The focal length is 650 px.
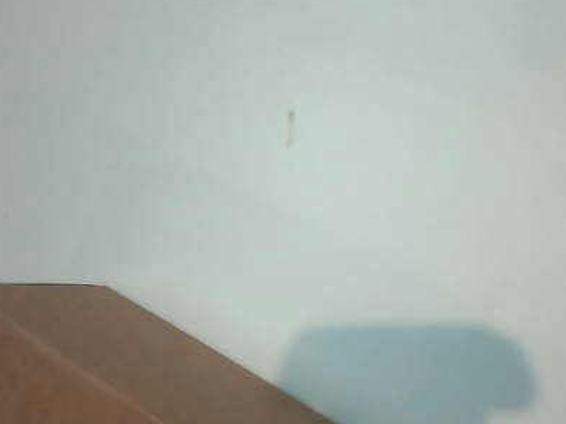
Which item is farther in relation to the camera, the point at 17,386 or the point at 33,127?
the point at 33,127

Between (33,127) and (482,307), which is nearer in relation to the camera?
(482,307)

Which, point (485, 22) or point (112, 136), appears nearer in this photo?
point (485, 22)

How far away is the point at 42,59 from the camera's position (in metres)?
0.31

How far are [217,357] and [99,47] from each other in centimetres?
14.7

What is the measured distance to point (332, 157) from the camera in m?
0.24

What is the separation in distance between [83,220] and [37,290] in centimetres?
5.3

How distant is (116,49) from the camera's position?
296 millimetres

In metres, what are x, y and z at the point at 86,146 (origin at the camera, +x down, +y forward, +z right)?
(-0.028, 0.295, -0.084)

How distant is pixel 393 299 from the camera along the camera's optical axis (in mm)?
226

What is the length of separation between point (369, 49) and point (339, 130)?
32 millimetres

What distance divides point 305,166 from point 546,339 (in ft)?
0.35

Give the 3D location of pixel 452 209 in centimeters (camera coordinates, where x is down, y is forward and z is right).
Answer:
(-0.1, 22.2, 5.9)

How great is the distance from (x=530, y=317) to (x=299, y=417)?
86 mm

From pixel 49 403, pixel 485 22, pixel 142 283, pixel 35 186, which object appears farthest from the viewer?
pixel 35 186

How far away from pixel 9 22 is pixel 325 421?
235 millimetres

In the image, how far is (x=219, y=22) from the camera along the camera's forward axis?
27.4 cm

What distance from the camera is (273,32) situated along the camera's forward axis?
0.26m

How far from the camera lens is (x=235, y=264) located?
25.6cm

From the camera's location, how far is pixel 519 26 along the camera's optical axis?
0.725 feet

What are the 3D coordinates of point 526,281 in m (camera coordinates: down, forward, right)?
(0.023, 0.207, 0.081)

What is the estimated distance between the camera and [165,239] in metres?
0.27

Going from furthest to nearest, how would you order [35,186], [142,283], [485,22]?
1. [35,186]
2. [142,283]
3. [485,22]
